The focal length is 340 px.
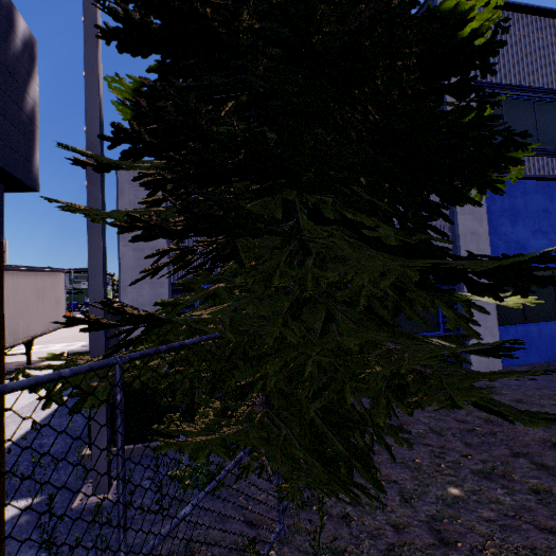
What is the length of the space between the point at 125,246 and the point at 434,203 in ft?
18.6

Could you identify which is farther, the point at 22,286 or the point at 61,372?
the point at 22,286

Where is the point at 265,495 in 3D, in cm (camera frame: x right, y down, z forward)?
(-16, 256, 407)

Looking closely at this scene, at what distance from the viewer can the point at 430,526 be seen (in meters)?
3.52

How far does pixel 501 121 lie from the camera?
9.61 metres

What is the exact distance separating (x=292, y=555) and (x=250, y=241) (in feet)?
9.87

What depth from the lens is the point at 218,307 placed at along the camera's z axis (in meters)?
3.66

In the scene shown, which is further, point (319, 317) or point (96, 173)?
point (96, 173)

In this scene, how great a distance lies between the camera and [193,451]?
180cm

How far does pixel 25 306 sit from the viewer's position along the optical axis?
41.5 ft

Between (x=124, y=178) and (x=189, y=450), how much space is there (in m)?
6.41

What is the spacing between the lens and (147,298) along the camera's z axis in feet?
22.4

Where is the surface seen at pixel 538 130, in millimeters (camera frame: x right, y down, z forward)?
(7564, -4297, 9864)

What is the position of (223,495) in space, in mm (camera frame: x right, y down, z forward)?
(-649, 2576, 4081)

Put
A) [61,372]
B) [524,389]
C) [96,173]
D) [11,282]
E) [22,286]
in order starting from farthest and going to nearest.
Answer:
[22,286], [11,282], [524,389], [96,173], [61,372]

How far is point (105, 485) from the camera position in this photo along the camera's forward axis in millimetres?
4111

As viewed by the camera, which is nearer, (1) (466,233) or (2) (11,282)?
(1) (466,233)

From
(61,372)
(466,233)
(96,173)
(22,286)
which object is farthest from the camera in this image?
(22,286)

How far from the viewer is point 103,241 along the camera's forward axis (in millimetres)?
4272

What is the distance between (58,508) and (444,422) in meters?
5.73

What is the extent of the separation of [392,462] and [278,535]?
6.79 feet

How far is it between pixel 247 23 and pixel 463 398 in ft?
11.0

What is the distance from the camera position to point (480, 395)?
2.04 m
